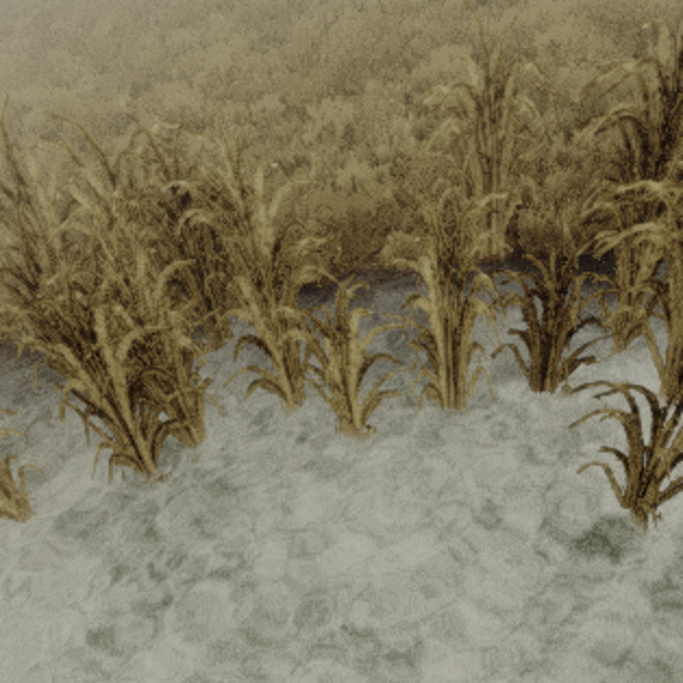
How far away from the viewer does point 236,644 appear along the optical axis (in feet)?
13.1

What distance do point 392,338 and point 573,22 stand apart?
5.07 meters

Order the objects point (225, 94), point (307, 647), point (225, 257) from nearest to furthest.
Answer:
1. point (307, 647)
2. point (225, 257)
3. point (225, 94)

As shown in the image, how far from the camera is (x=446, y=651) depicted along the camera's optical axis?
12.7 ft

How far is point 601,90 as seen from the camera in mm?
7303

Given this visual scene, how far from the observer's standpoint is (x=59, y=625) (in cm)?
415

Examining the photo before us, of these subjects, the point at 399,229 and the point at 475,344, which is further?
the point at 399,229

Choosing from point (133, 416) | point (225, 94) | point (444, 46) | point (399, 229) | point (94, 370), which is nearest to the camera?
point (94, 370)

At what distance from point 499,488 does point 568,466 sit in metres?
0.46

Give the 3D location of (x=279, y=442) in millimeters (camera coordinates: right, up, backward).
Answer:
(-485, -772, -5129)

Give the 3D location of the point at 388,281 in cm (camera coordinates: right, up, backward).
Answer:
(35, 48, -629)

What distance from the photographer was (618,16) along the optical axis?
8.50m

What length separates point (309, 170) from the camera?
7.91 meters

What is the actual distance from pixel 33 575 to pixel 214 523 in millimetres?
1340

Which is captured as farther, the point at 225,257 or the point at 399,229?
the point at 399,229

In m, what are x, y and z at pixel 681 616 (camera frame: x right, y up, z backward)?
(1.77, -1.49, -3.94)

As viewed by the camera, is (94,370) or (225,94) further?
(225,94)

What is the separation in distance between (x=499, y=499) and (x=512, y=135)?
8.68ft

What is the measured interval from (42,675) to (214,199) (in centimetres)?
363

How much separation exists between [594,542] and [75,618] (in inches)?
128

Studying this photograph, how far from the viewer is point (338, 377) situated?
180 inches

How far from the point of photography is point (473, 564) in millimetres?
4264

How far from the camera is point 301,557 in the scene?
439cm
